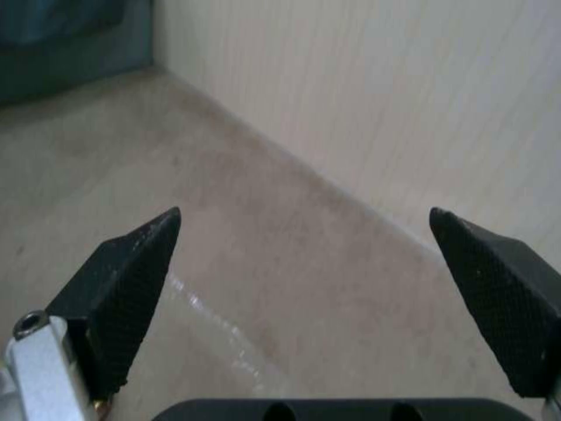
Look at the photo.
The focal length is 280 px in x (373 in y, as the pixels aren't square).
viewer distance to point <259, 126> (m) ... 0.759
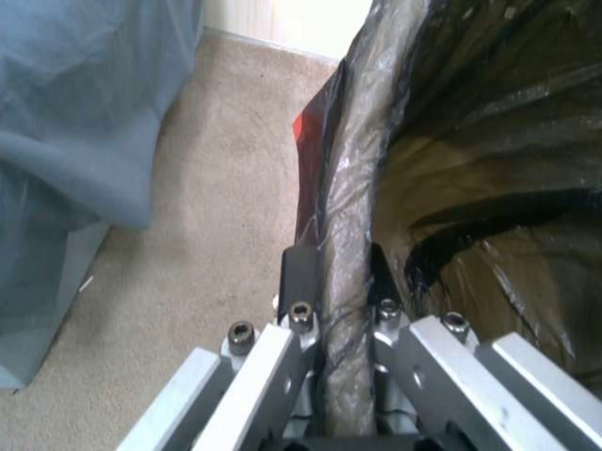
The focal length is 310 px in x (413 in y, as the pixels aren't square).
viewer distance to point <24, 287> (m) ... 0.262
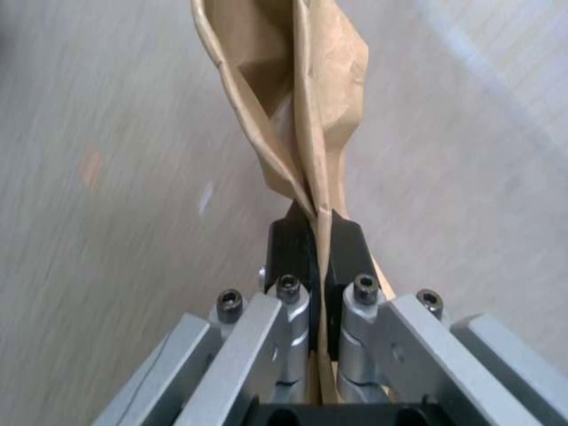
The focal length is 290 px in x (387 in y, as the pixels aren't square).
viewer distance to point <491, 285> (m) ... 0.304
